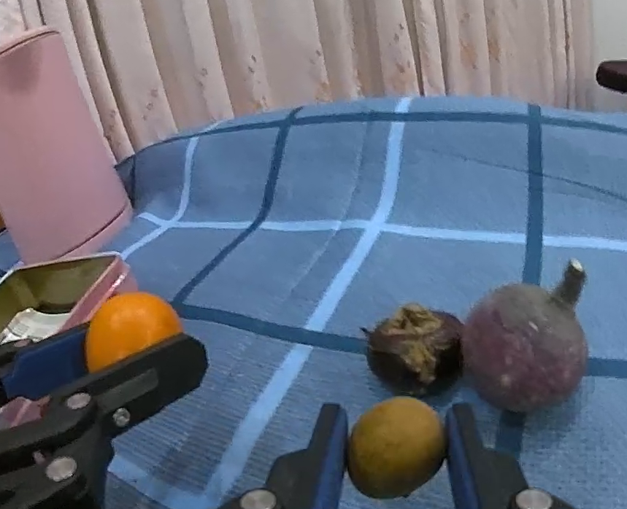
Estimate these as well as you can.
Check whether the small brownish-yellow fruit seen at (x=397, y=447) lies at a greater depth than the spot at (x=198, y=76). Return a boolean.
False
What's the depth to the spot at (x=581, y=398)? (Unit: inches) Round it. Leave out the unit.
6
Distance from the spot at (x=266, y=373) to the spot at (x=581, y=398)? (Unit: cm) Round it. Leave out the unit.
14
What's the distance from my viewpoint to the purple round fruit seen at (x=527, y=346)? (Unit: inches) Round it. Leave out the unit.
5
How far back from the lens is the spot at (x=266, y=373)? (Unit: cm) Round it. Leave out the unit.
21
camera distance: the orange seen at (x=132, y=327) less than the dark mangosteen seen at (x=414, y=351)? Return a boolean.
True
